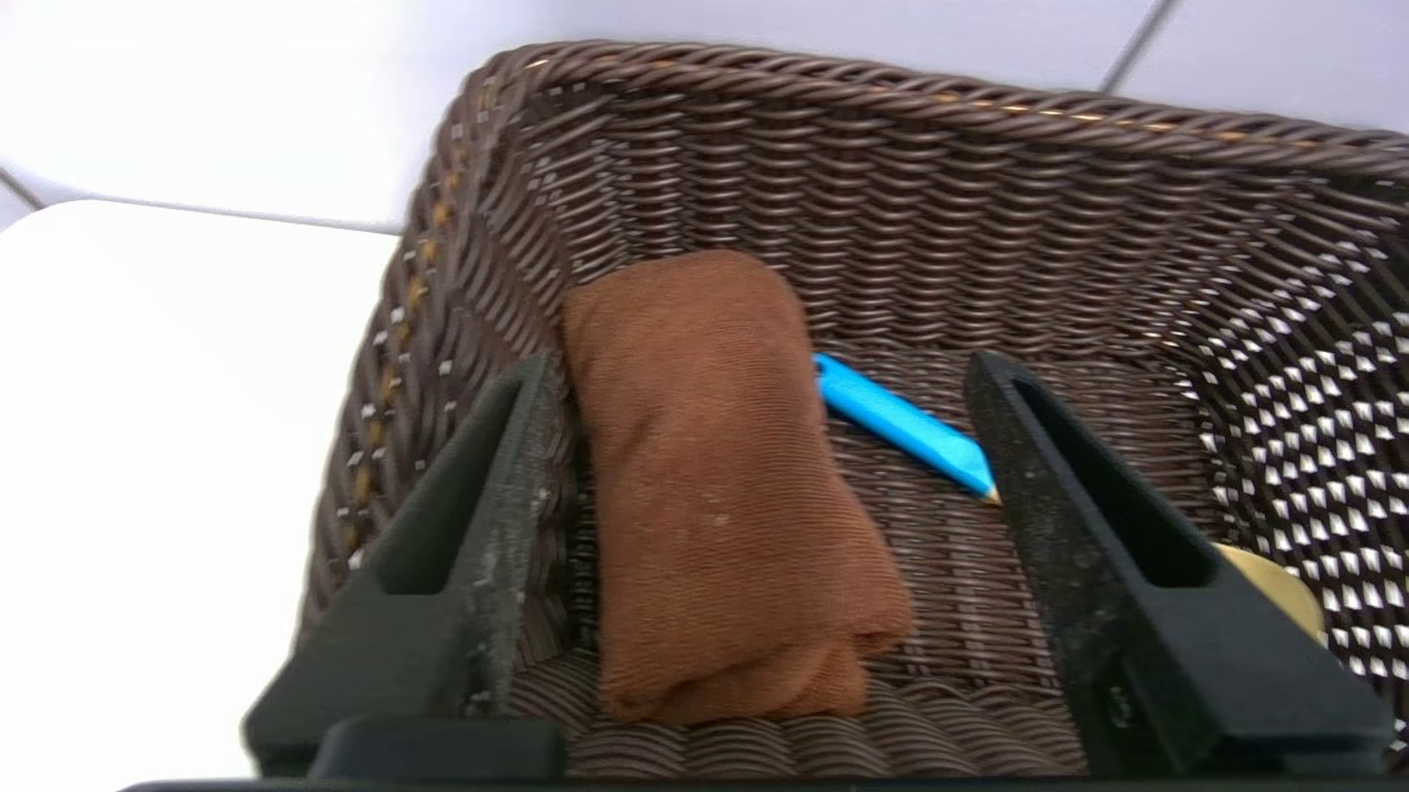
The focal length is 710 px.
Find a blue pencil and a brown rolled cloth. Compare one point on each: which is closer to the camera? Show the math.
Blue pencil: pixel (902, 425), depth: about 24.7 cm
Brown rolled cloth: pixel (716, 483), depth: about 18.4 cm
Comparison: 18.4 < 24.7
Closer to the camera: brown rolled cloth
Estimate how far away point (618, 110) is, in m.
0.208
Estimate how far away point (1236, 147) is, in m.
0.202
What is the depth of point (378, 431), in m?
0.152
